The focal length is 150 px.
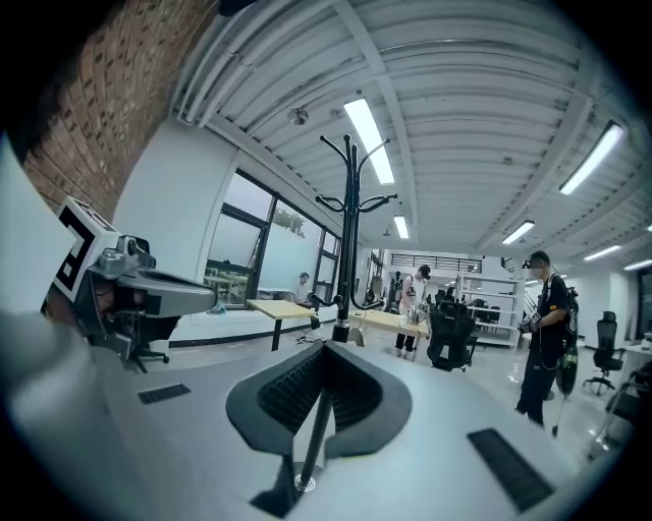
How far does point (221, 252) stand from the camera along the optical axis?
2079mm

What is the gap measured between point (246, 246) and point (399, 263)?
4.469 meters

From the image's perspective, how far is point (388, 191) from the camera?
8.377ft

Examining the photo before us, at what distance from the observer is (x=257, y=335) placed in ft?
7.811

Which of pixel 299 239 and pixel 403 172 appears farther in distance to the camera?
pixel 299 239

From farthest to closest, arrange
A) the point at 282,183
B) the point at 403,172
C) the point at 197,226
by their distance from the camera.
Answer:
the point at 282,183
the point at 403,172
the point at 197,226

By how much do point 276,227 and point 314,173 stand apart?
1198 millimetres

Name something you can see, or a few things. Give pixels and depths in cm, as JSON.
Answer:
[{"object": "rack", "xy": [350, 224], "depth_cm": 50.1}]

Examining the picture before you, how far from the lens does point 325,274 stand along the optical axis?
430.3 cm

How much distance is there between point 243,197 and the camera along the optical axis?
2.196 metres

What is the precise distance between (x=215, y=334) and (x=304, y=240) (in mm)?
2499

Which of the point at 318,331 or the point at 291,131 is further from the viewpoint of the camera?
the point at 318,331

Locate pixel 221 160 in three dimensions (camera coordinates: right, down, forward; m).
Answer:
(-1.343, -1.343, 1.519)

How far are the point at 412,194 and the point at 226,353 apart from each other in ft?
11.624

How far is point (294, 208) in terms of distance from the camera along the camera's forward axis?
10.154 ft

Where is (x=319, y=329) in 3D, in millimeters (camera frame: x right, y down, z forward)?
(-168, 1509, 3446)

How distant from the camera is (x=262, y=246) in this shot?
101.35 inches

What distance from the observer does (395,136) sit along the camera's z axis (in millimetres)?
1406
